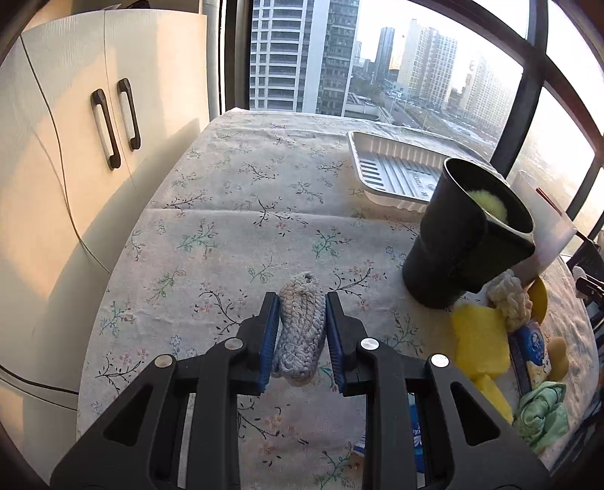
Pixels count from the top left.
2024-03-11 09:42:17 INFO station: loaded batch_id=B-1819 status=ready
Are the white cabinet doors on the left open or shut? They are shut.
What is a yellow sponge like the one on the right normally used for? It is normally used for wiping and scrubbing surfaces or dishes.
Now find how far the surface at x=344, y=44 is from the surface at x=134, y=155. 739 millimetres
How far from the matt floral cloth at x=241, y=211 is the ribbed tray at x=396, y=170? 262 millimetres
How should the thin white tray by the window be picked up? Hold it gently by the rim, since thin plastic can bend or crack if squeezed hard.
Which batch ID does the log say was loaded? B-1819
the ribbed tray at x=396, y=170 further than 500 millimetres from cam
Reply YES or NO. NO
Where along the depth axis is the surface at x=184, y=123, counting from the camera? 466 millimetres
